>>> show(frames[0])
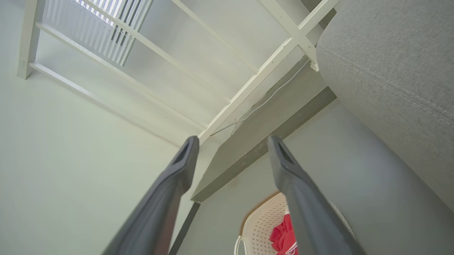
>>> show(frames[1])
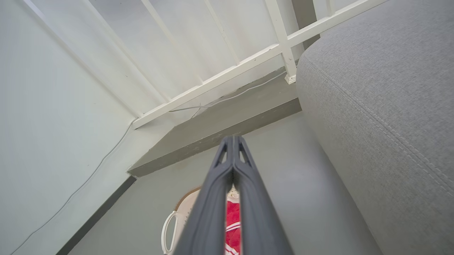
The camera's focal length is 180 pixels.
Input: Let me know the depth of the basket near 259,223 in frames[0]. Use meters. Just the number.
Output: 0.544
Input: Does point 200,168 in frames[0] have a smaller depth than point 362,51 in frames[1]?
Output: No.
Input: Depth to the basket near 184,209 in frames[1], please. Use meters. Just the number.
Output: 0.524
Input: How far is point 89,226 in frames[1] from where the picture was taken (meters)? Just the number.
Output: 0.884
